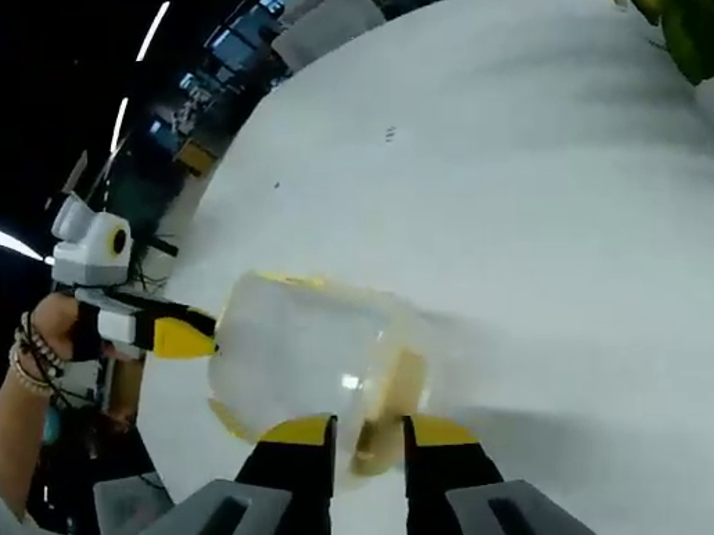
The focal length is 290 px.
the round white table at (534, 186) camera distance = 188 millimeters.
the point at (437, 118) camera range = 288 millimeters.
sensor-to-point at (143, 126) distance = 4008 millimeters.
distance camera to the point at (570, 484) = 95 millimeters.
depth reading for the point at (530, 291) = 163 millimeters.
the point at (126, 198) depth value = 3954 millimeters.
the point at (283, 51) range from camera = 1004 millimeters.
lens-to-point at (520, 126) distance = 216 millimeters.
